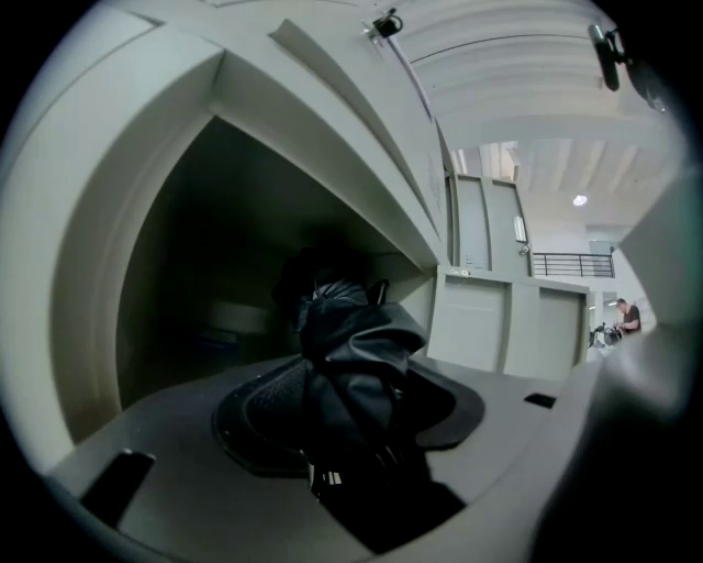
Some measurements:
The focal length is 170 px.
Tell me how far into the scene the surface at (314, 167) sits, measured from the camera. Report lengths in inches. Approximately 3.2 inches
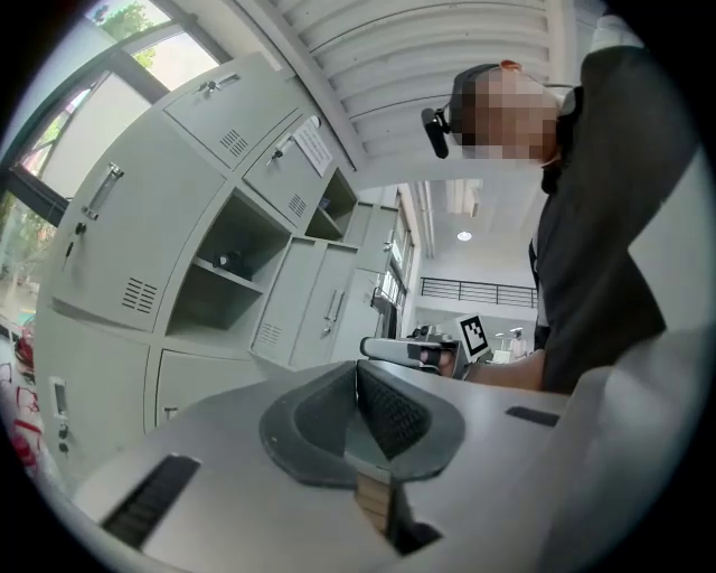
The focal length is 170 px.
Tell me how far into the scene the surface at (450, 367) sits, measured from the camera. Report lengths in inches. Approximately 7.8 inches
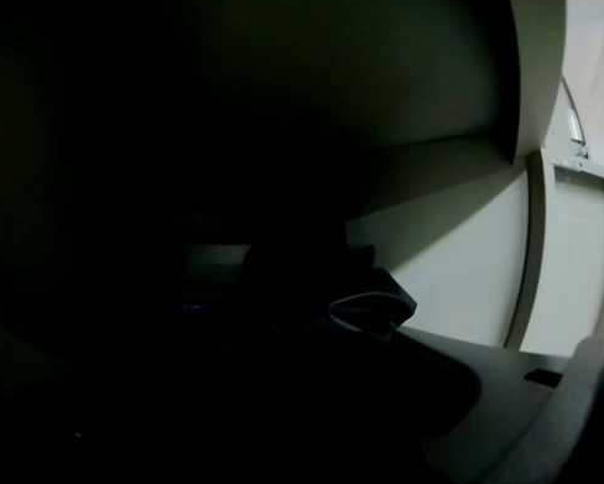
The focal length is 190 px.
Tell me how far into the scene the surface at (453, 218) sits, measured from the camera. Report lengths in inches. Approximately 5.6 inches
